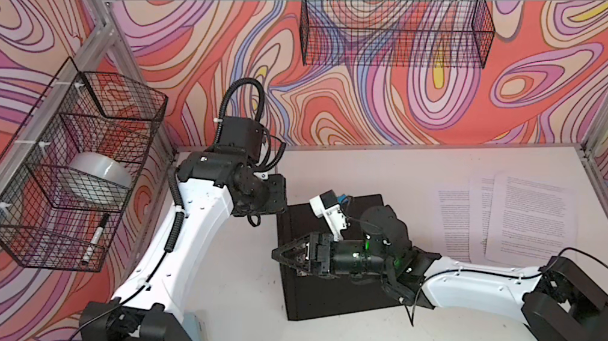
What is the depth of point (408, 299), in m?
0.671
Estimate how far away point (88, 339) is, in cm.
43.9
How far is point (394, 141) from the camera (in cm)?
128.0
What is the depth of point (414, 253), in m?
0.724
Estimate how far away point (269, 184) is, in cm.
75.8
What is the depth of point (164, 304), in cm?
44.9
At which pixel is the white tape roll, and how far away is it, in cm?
(109, 167), 75.7 cm
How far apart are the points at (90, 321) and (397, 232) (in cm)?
39.2
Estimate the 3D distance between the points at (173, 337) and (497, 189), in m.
0.897
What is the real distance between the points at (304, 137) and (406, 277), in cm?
68.6
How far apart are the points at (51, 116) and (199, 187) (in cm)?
40.2
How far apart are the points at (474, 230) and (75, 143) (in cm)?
85.5
